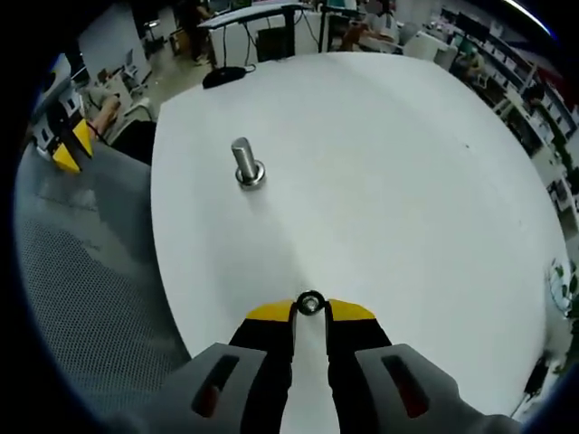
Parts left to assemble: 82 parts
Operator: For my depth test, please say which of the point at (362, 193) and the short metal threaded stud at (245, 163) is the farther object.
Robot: the point at (362, 193)
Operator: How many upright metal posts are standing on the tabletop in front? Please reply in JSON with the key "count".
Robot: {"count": 1}
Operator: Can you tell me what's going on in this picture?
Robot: A gripper with yellow-tipped fingers is holding a small round metal piece over a pale table where a short metal post stands, with a busy workspace in the background.
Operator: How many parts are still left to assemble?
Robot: 82 parts
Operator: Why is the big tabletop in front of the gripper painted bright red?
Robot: The tabletop isn't red; it's white.
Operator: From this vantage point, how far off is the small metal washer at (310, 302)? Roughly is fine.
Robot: 12 cm
